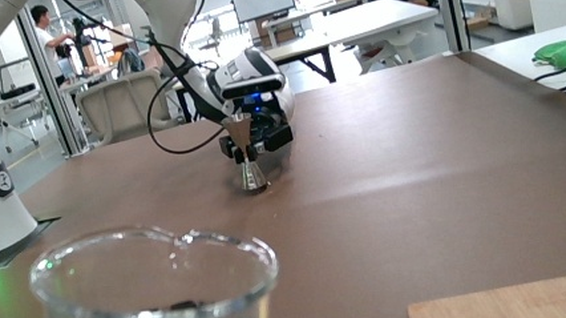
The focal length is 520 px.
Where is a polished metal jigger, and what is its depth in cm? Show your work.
Position in the image: (238, 124)
Edges: (235, 115), (255, 191)
Apparent span = √((255 - 235)² + (191 - 115)²) = 79 px
Physical span ≈ 12.7 cm
Distance = focal length · physical span / apparent span = 520 · 12.7 / 79 = 83.6 cm
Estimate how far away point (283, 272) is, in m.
0.58
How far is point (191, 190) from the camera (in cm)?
94.2
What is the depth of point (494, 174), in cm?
64.1
